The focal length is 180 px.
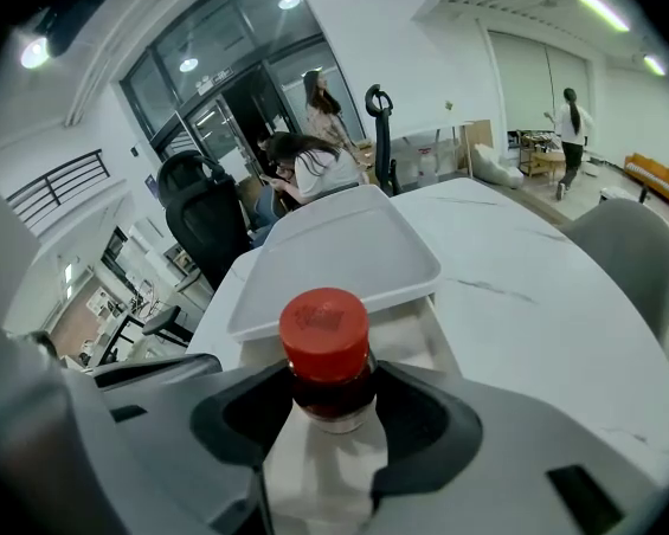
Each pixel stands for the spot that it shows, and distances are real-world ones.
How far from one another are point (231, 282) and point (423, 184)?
237.6cm

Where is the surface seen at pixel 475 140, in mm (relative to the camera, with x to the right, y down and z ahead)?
(2041, -1896, 1902)

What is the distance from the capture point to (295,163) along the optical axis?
94.1 cm

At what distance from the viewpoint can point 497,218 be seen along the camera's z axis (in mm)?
233

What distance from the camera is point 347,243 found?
0.185m

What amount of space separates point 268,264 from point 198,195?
1.491ft

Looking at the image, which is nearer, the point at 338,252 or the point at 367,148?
the point at 338,252

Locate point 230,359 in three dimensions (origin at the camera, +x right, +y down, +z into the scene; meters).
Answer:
(-0.158, 0.137, 0.230)

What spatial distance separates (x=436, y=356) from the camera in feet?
0.388

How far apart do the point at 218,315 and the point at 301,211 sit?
0.272 m

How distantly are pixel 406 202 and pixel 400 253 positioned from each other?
29.0 centimetres

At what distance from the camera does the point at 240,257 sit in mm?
515

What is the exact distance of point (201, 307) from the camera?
7.091ft

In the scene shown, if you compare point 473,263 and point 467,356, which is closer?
point 467,356

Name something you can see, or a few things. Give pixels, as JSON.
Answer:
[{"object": "small bottle", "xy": [323, 348]}]

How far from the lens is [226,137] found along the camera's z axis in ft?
7.557

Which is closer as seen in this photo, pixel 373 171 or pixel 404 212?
pixel 404 212

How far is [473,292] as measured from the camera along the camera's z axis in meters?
0.165
